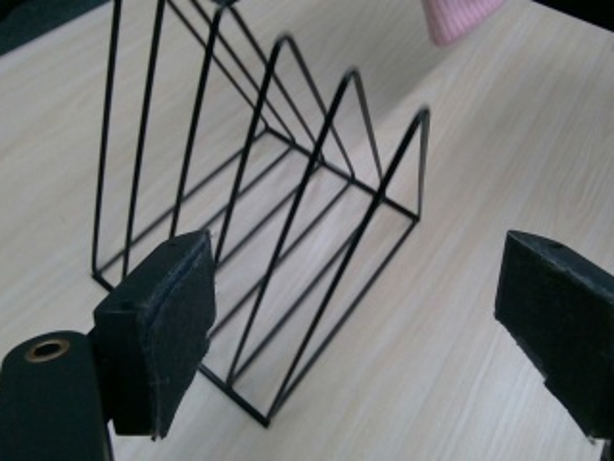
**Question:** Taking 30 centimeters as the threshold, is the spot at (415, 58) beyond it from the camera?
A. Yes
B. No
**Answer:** A. Yes

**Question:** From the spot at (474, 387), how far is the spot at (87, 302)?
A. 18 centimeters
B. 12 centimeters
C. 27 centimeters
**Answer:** C. 27 centimeters

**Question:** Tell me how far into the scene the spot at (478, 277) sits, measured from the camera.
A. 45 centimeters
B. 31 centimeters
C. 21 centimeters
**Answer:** B. 31 centimeters

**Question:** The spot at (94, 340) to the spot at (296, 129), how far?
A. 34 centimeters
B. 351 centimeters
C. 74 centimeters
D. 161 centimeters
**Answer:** A. 34 centimeters

